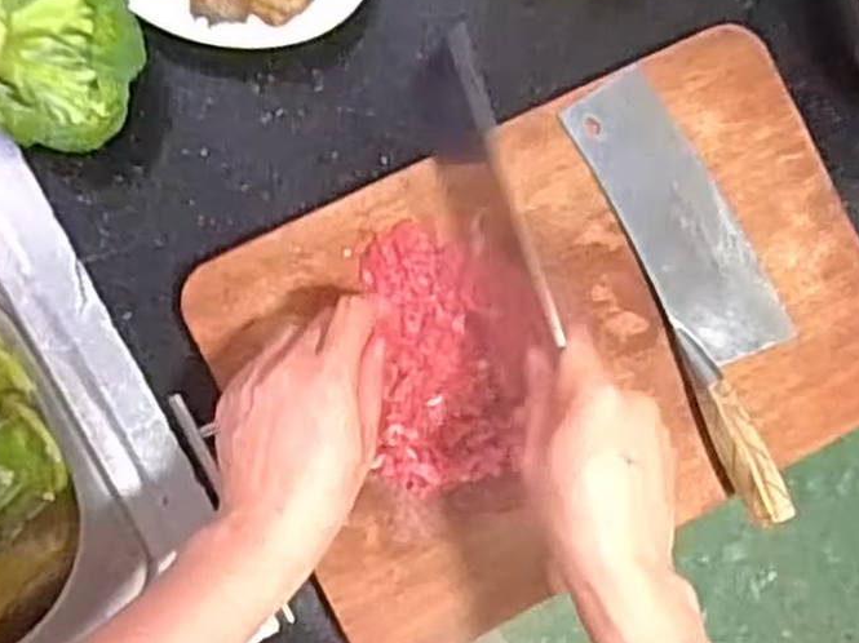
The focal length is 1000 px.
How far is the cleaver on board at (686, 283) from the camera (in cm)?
60.6
